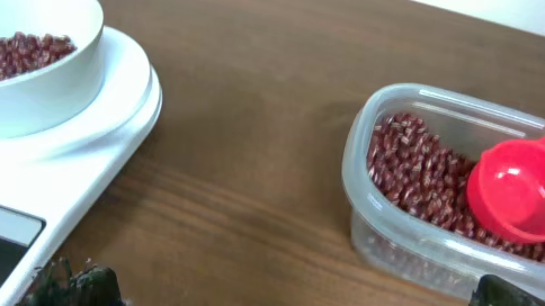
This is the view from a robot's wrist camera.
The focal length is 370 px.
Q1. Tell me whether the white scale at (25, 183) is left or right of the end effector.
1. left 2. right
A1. 1. left

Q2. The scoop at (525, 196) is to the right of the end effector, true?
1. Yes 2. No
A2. 1. Yes

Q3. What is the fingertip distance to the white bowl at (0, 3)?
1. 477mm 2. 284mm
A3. 2. 284mm

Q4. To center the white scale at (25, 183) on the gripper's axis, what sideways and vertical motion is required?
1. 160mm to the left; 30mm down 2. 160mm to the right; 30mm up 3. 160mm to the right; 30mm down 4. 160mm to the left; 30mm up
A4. 1. 160mm to the left; 30mm down

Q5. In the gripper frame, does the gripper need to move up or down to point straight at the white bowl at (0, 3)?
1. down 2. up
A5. 2. up

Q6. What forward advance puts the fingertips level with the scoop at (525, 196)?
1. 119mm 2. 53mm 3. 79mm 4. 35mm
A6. 1. 119mm

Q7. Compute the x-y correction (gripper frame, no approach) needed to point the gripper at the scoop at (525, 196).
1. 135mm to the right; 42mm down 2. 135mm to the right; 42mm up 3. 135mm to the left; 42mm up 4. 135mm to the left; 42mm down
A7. 1. 135mm to the right; 42mm down

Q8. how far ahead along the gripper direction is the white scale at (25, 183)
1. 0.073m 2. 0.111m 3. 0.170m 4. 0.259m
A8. 2. 0.111m

